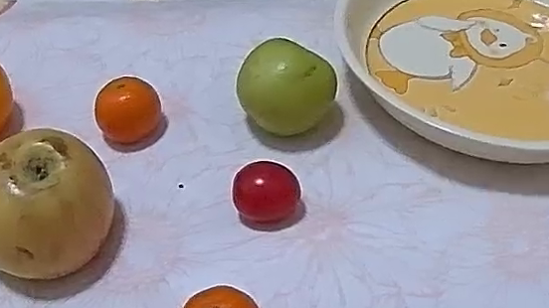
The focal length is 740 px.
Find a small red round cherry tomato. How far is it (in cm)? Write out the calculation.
Position in the image: (264, 187)
Opposite edges: (233, 193), (300, 193)
Span in the image = 300 - 233 = 67 px
Actual span ≈ 3.3 cm
Depth = focal length * actual span / span in the image = 740 * 3.3 / 67 = 36.4 cm
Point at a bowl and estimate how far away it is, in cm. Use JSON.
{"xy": [501, 53], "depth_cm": 45.2}
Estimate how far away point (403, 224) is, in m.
0.37
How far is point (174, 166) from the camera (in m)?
0.40
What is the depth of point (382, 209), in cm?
38.0
